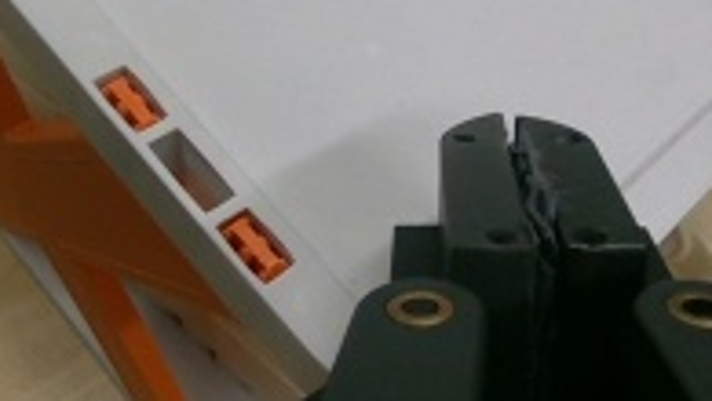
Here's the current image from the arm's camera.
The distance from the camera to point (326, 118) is 0.117 metres.
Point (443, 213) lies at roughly 0.084 metres from the camera.
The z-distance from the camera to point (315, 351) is 0.098 metres.
